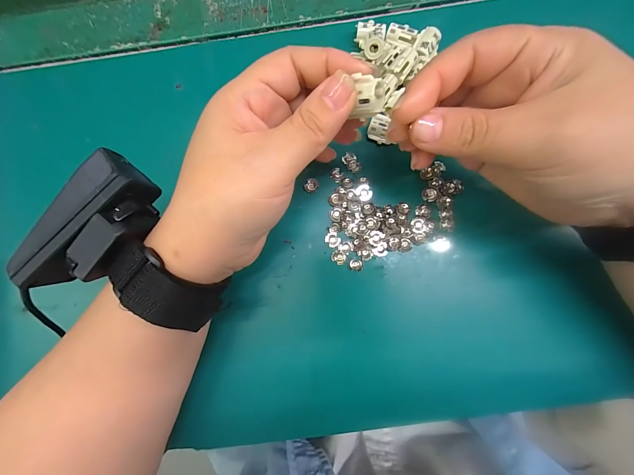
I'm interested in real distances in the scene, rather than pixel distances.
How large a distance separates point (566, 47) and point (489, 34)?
0.094ft

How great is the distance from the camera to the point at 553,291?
0.685 ft

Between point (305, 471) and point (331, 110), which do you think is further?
point (305, 471)

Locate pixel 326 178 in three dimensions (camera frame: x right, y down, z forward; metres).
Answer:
(0.007, -0.046, 0.223)

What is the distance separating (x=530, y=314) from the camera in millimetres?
228

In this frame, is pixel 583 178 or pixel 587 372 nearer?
pixel 583 178

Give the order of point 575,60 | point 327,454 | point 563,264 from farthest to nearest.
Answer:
point 327,454 → point 563,264 → point 575,60

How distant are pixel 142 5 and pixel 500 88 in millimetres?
286

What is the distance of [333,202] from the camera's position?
20.9cm

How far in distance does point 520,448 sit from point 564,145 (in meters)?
0.184

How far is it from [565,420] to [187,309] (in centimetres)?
102.7

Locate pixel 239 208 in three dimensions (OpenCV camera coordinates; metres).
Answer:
(-0.034, -0.013, 0.124)

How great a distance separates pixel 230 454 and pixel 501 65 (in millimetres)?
506

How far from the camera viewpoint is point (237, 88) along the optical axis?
0.430 feet

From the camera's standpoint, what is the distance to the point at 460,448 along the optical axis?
212 mm

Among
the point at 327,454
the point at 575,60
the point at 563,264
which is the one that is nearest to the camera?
the point at 575,60

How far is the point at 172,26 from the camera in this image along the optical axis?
238 mm

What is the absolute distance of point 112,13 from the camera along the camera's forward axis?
0.241 m

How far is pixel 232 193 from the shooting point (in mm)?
122

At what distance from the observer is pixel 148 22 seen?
238 mm

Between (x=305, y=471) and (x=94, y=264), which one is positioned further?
(x=305, y=471)

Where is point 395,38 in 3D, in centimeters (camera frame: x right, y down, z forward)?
(5.9, -15.1, 21.7)

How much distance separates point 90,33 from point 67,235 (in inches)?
8.48
